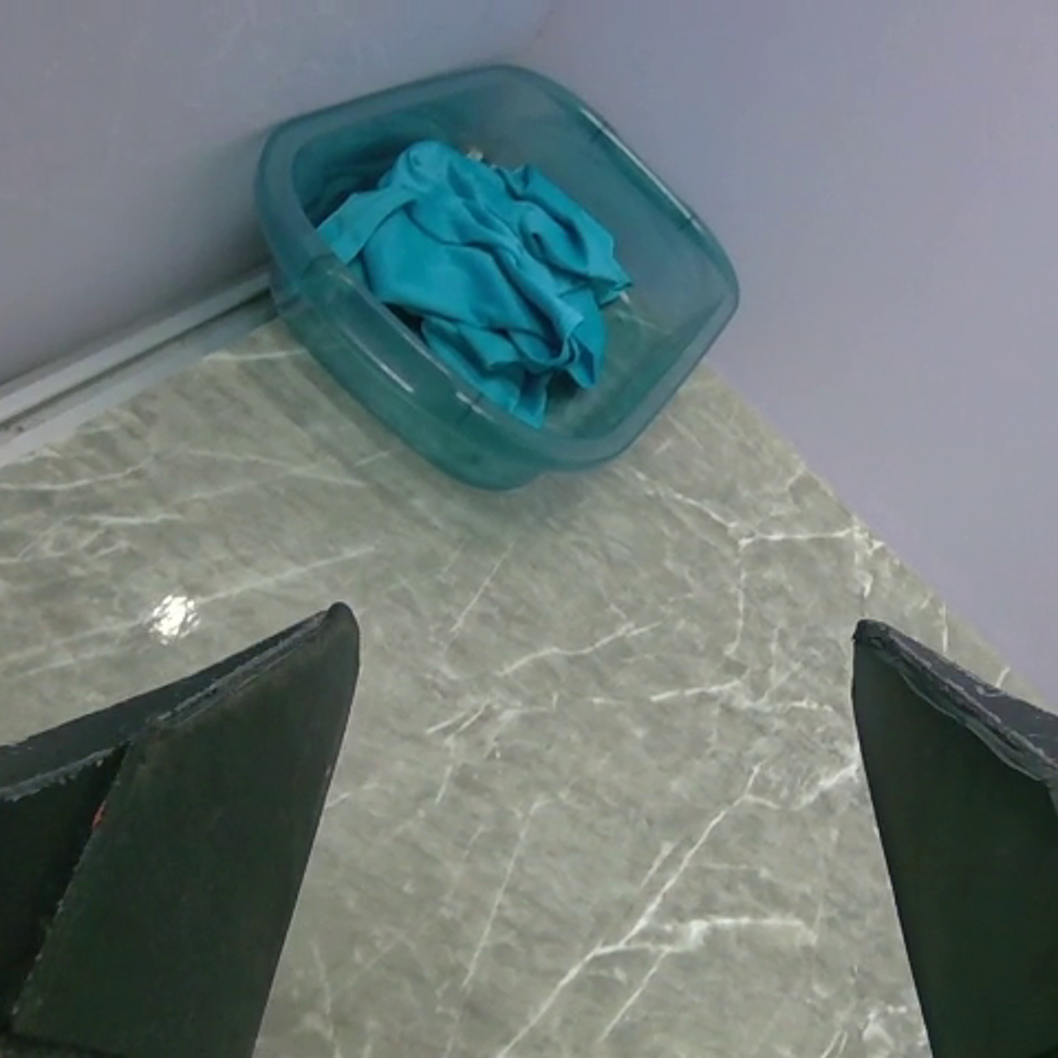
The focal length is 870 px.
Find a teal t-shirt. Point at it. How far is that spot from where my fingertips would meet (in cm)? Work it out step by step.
Where the fingertips would meet: at (601, 637), depth ~ 14.9 cm
Teal t-shirt: at (477, 267), depth ~ 55.5 cm
Ahead = object depth - fingertip depth = 55.5 - 14.9 = 40.6 cm
Right of the fingertips ~ -9.6 cm
Down from the fingertips ~ -19.0 cm
Distance = sqrt(ahead**2 + right**2 + down**2) = sqrt(40.6**2 + (-9.6)**2 + (-19.0)**2) = 45.8 cm
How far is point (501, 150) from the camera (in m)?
0.667
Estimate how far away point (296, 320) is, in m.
0.467
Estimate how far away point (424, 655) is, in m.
0.439
